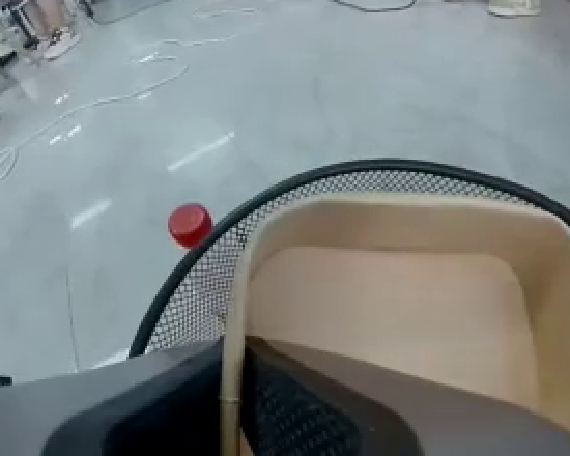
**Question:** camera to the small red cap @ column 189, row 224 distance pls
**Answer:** It's about 8.0 in away.

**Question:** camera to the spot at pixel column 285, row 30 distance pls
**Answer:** It's about 38.2 in away.

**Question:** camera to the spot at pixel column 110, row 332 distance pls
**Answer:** It's about 16.6 in away.

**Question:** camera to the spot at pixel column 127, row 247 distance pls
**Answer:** It's about 20.2 in away.

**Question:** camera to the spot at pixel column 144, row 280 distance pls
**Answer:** It's about 18.5 in away.

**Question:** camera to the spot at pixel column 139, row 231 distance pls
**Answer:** It's about 21.0 in away.

